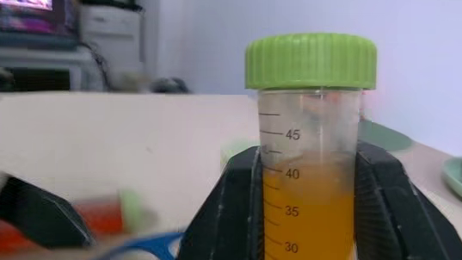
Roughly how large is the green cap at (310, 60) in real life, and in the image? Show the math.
Real size ≈ 3.1 cm
Endpoints: (246, 60), (375, 60)
Apparent size = 375 - 246 = 129 px
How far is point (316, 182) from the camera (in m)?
0.081
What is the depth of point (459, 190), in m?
0.433
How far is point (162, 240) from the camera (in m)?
0.205
